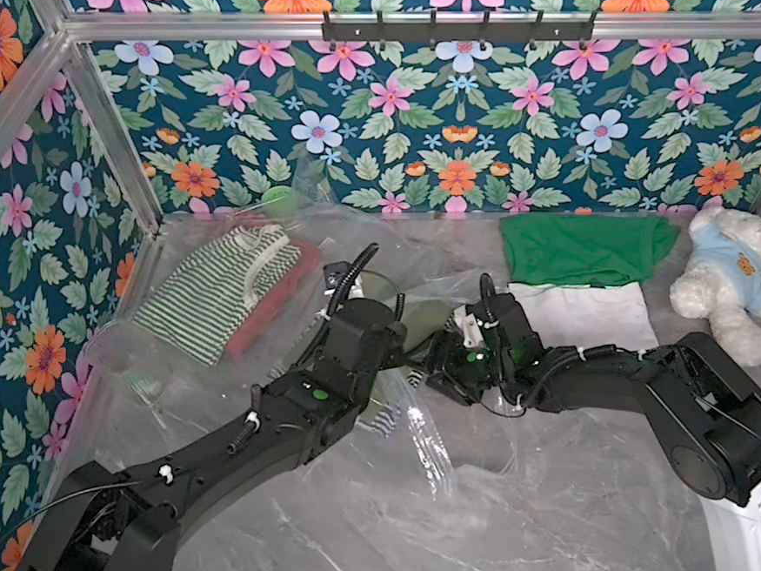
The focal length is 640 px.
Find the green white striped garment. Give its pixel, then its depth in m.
(192, 306), 1.040 m
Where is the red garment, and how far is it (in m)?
(237, 333), 1.013 m
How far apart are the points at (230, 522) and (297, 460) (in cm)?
35.0
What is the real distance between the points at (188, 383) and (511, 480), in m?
0.52
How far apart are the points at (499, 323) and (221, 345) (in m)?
0.46
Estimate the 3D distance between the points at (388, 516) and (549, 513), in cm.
22.1
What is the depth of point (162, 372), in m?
1.00
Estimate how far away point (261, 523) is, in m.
0.87
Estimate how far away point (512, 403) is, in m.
0.79
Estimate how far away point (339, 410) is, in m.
0.64
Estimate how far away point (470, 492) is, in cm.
88.2
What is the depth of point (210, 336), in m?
1.00
